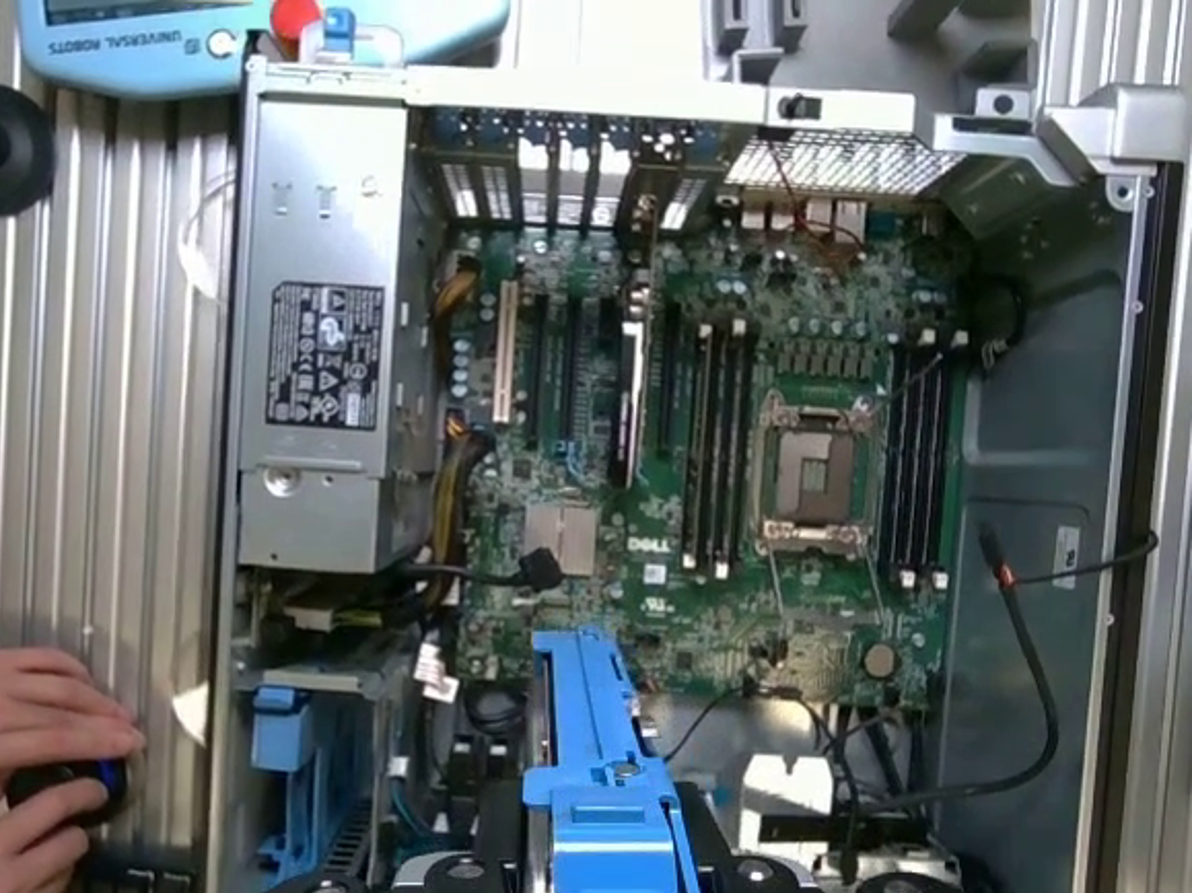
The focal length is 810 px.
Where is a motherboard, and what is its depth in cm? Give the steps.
Location: (723, 410)
Endpoints: (698, 694), (712, 231)
Apparent span = √((712 − 698)² + (694 − 231)²) = 463 px
Real span ≈ 29.2 cm
Depth = focal length × real span ÷ apparent span = 810 × 29.2 ÷ 463 = 51.1 cm
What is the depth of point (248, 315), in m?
0.363
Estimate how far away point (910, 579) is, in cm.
49.4
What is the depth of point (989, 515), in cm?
47.3
